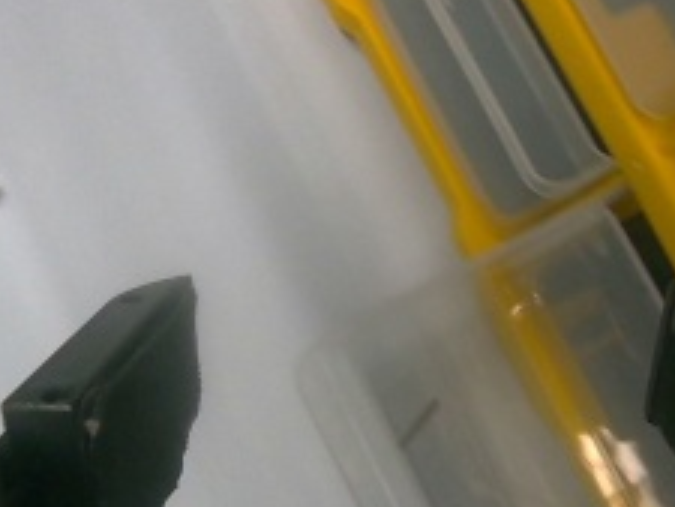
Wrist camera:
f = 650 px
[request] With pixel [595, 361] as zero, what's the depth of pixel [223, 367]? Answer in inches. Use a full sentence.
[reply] Depth-wise, pixel [223, 367] exceeds pixel [595, 361] by 1.6 inches.
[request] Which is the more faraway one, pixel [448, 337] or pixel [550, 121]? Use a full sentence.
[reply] Comparing how far pixel [448, 337] and pixel [550, 121] are from the camera, the farther is pixel [448, 337].
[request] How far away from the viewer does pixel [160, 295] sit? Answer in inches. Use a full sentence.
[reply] From where the picture was taken, pixel [160, 295] is about 3.6 inches away.
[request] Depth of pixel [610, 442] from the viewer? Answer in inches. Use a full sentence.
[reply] The distance from the camera to pixel [610, 442] is 8.2 inches.
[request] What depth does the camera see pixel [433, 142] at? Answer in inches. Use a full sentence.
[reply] Pixel [433, 142] appears at a camera distance of 9.0 inches.
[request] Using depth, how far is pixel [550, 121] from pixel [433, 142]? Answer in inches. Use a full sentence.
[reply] In the real scene, pixel [550, 121] and pixel [433, 142] are separated by 3.3 inches, point to point.
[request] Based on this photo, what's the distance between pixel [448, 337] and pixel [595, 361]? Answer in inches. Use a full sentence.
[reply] Pixel [448, 337] and pixel [595, 361] are 2.4 inches apart.
